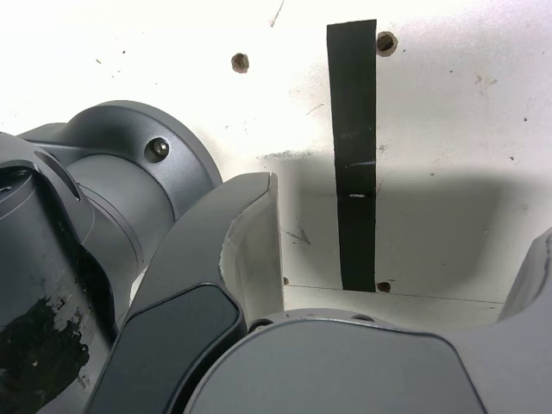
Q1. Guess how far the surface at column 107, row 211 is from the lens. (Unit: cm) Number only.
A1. 14.8

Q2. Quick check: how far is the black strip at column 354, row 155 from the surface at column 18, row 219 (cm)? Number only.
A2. 13.7

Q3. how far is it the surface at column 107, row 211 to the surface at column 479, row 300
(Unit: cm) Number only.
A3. 20.4

